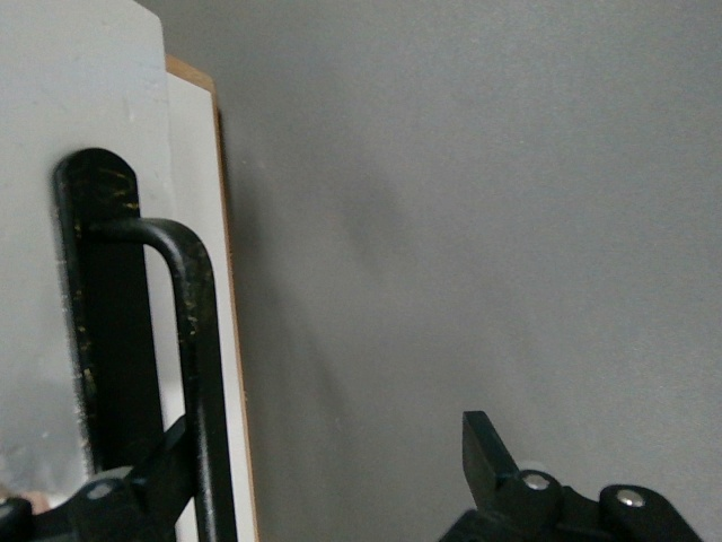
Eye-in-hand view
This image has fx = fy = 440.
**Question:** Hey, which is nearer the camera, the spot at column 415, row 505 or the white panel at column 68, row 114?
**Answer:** The white panel at column 68, row 114 sits closer.

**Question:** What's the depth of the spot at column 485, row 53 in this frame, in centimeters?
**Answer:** Its depth is about 24.1 cm.

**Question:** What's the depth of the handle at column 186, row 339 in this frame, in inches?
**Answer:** 4.7 in, roughly.

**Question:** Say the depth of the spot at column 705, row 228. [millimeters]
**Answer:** About 229 mm from the camera.

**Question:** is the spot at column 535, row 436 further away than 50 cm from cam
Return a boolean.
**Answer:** False

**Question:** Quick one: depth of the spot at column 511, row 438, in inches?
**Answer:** 10.6 in or so.

